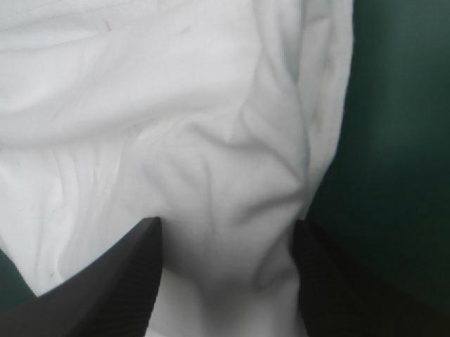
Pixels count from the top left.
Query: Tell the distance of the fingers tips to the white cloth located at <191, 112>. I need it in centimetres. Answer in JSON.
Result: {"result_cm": 4.8}
